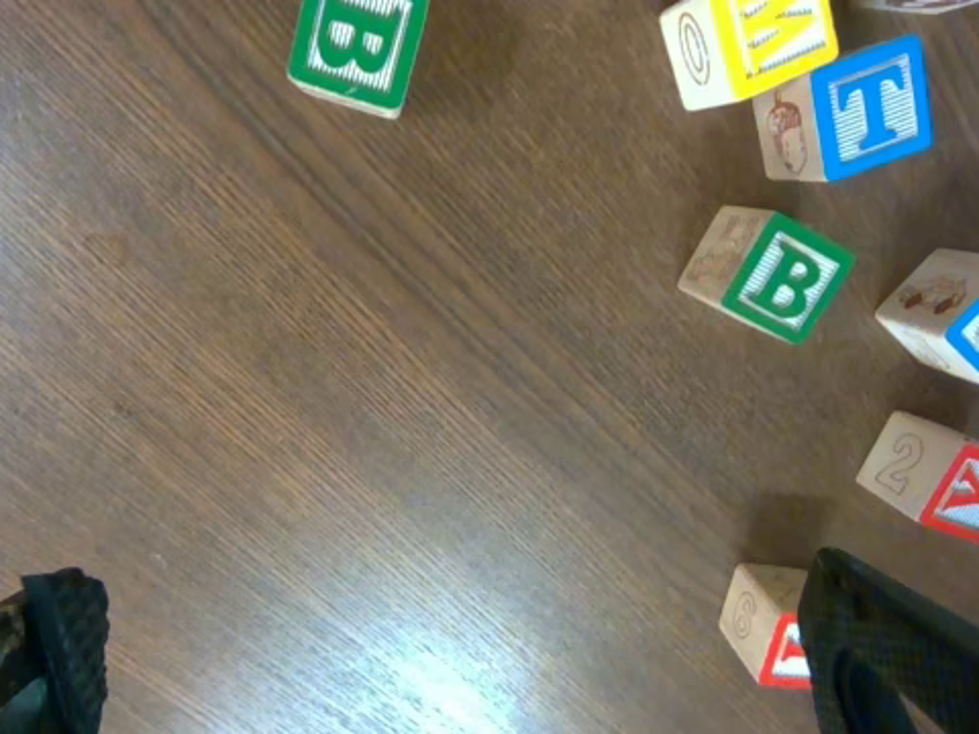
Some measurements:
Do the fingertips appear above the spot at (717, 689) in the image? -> Yes.
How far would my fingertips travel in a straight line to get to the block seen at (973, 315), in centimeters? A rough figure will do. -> 20 centimeters.
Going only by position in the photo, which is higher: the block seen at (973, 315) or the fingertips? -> The block seen at (973, 315).
